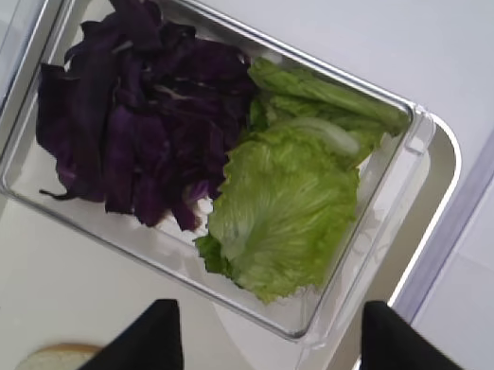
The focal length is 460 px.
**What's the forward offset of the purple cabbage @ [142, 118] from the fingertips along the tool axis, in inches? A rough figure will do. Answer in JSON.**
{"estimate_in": 6}

